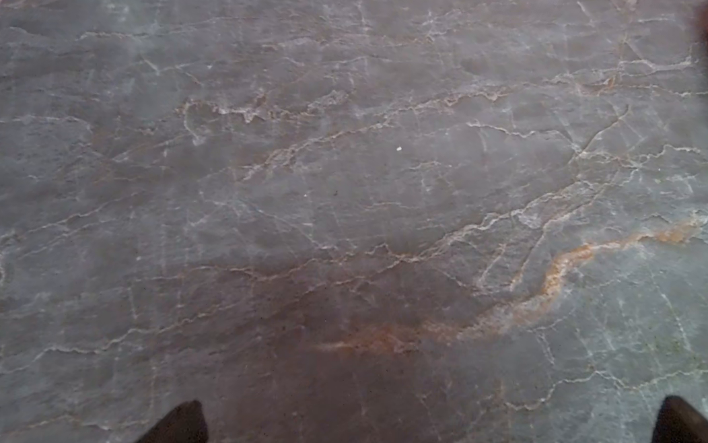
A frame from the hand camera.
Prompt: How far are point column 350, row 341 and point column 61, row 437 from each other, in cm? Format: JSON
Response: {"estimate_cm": 9.8}

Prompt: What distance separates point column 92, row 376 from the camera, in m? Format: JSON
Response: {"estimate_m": 0.188}

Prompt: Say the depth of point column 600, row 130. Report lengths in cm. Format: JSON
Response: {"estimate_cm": 21.6}

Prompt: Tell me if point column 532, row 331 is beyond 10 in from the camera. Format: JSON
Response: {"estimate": false}

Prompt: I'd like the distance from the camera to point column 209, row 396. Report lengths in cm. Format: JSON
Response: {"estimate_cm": 18.1}

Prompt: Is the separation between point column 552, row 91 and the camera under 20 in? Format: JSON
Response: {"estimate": true}

